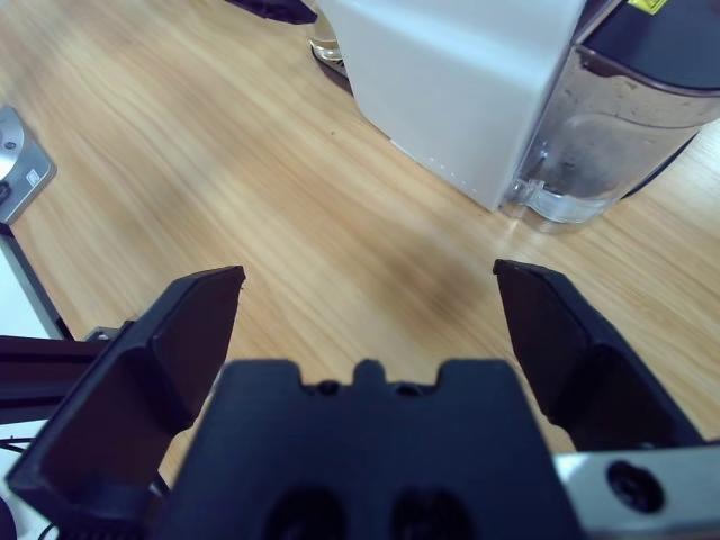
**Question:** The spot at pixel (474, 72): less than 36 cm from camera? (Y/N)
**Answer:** Y

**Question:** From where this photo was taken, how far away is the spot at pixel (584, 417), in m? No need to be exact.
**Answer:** 0.08

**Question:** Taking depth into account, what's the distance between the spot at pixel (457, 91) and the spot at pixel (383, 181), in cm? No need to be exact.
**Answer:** 13

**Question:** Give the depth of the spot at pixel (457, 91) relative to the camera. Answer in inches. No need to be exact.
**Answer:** 8

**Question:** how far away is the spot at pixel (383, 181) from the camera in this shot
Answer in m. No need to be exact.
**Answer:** 0.33

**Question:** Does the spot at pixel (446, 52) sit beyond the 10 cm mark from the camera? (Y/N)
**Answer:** Y

